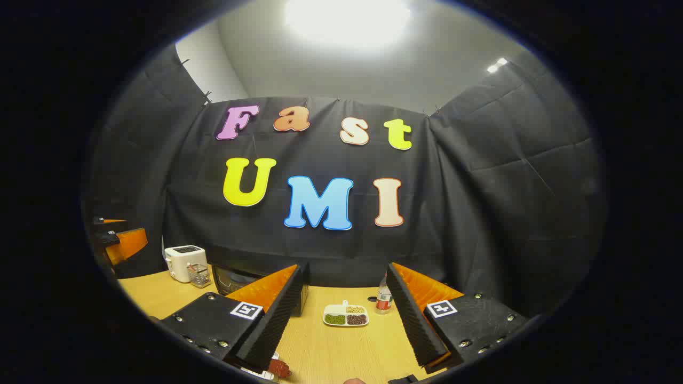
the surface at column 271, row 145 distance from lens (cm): 86.5
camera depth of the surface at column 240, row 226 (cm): 74.7
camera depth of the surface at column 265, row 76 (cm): 147.9
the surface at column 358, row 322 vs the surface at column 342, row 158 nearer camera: surface at column 358, row 322
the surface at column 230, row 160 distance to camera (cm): 81.7
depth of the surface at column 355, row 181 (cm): 86.8
